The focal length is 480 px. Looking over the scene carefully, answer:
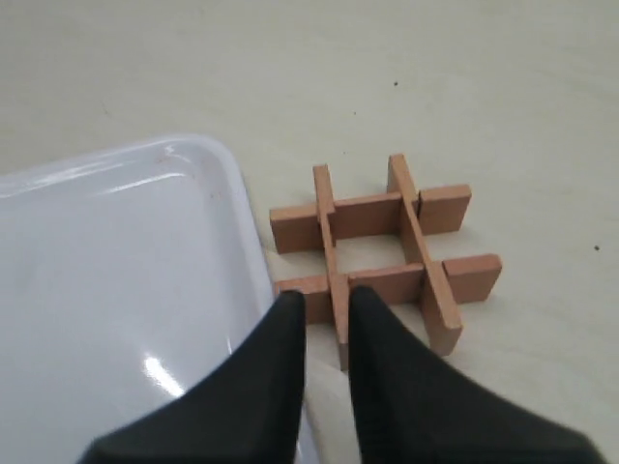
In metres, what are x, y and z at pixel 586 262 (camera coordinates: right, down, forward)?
(0.106, 0.019, 0.183)

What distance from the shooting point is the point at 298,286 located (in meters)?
0.16

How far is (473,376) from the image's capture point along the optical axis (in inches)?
6.28

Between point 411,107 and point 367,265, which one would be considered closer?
point 367,265

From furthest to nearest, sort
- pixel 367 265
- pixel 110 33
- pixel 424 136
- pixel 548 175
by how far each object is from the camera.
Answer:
pixel 110 33, pixel 424 136, pixel 548 175, pixel 367 265

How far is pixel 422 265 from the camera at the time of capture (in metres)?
0.16

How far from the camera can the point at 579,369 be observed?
0.521 ft

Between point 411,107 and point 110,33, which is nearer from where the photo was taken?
point 411,107

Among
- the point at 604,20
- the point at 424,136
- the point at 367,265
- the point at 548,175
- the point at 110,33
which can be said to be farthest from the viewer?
the point at 110,33

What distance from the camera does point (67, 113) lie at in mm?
259

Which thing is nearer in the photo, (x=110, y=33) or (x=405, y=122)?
(x=405, y=122)

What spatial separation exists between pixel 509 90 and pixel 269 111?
124mm

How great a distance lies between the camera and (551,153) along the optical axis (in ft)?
0.72

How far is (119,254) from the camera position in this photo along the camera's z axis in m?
0.20

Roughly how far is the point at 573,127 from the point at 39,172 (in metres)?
0.25

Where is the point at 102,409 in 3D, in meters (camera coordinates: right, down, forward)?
(-0.069, 0.066, 0.161)

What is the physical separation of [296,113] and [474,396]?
0.20 metres

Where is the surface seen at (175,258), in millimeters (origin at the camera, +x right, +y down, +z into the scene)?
(-54, 19, 196)

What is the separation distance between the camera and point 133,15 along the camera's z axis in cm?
31.9

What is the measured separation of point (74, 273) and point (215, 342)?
0.225 ft

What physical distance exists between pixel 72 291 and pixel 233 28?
0.624 feet

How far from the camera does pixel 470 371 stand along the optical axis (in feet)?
0.53

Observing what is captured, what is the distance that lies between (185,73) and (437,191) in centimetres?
17.0
